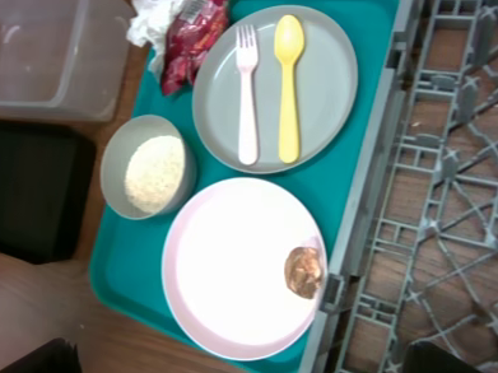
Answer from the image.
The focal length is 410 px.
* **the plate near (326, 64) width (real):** 19 centimeters
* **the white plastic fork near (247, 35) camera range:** 46 centimeters
